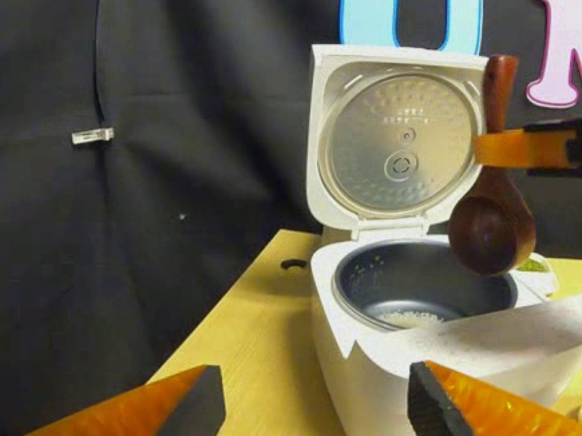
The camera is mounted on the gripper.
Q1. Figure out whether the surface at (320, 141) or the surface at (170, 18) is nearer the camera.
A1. the surface at (320, 141)

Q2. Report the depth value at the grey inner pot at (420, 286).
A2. 22.3 inches

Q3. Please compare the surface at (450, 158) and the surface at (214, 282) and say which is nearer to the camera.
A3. the surface at (450, 158)

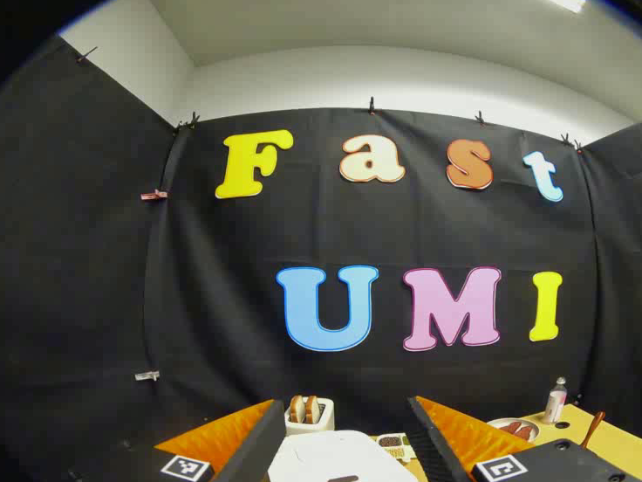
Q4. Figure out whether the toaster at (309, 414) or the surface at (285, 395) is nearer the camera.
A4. the toaster at (309, 414)

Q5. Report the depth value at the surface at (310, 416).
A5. 23.4 inches

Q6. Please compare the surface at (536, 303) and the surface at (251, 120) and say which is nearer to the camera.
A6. the surface at (536, 303)

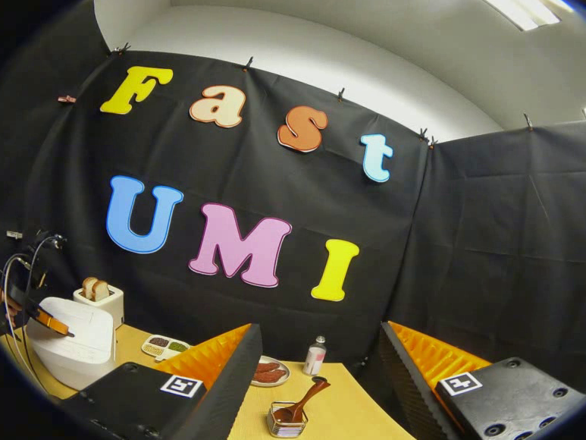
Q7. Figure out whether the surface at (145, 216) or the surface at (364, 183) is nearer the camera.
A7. the surface at (145, 216)

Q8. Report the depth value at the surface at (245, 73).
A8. 37.0 inches

